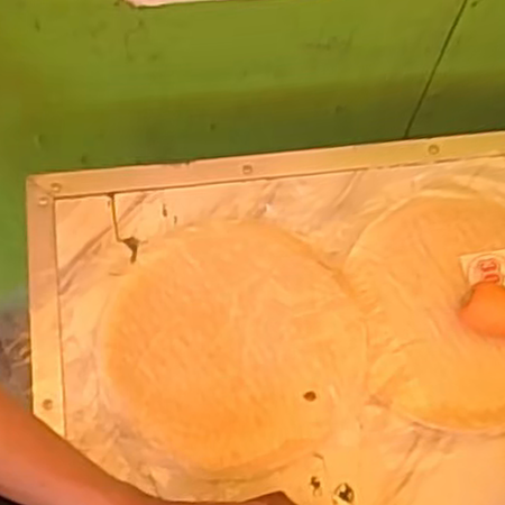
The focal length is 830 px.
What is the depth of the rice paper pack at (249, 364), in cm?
70.5
